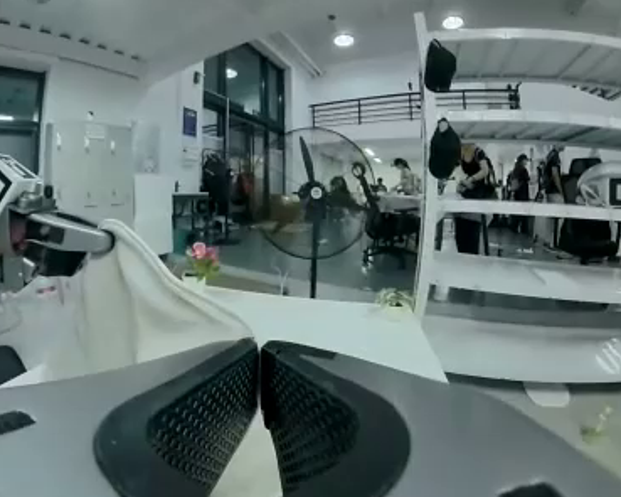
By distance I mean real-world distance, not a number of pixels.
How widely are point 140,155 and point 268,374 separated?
3.608m

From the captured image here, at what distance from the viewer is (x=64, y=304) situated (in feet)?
5.708

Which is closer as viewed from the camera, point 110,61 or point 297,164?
point 297,164

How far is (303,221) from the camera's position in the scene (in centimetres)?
150.8

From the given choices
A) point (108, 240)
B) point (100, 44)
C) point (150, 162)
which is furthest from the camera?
point (150, 162)

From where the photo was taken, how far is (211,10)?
1.707 m

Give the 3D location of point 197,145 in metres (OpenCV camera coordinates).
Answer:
(-1.809, -1.669, 3.635)

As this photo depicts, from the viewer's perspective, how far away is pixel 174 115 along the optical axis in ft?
10.123

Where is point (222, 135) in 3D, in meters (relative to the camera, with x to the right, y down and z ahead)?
(-1.689, -2.231, 4.489)

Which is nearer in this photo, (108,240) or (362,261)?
(108,240)

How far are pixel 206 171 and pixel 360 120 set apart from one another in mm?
4943

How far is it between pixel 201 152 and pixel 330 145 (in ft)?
10.224

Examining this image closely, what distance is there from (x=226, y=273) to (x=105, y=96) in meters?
2.623

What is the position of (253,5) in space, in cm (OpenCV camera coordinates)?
(-42.7, -219.8, 166.7)

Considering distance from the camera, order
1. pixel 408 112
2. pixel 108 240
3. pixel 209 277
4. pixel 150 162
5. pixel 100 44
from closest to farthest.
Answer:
pixel 108 240 < pixel 209 277 < pixel 100 44 < pixel 150 162 < pixel 408 112

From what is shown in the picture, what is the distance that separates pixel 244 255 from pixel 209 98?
315.5 centimetres

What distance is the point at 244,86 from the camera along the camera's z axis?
4898mm

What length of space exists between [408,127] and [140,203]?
21.806ft

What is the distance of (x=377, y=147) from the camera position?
685.0 centimetres

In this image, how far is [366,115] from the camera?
6671 mm

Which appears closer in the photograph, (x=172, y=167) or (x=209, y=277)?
(x=209, y=277)

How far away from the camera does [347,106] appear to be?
264.56 inches

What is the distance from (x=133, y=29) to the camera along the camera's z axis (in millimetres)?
1676
